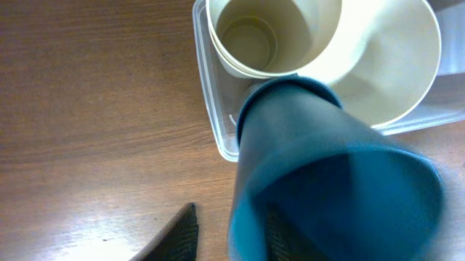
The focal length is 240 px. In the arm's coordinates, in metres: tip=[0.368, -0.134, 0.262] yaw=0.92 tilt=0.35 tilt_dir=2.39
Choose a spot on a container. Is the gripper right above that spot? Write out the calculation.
Container: at (439, 111)
Going straight down, the gripper lands at: (226, 142)
Offset right in the picture ≈ 0.264 m
Offset up in the picture ≈ 0.039 m
Picture right, in the arm's axes = (cos(yaw), sin(yaw)) = (cos(0.92), sin(0.92)) = (0.606, 0.796)
Picture up, in the arm's axes = (-sin(yaw), cos(yaw)) = (-0.796, 0.606)
Move = offset right × picture right + offset up × picture up = 0.264 × (0.606, 0.796) + 0.039 × (-0.796, 0.606) = (0.129, 0.234) m
Goal = tip + move = (0.368, -0.134) + (0.129, 0.234) = (0.497, 0.100) m
Distance to move = √(0.129² + 0.234²) = 0.267 m
Lined up (within 0.02 m)? 0.267 ≥ 0.02, so no
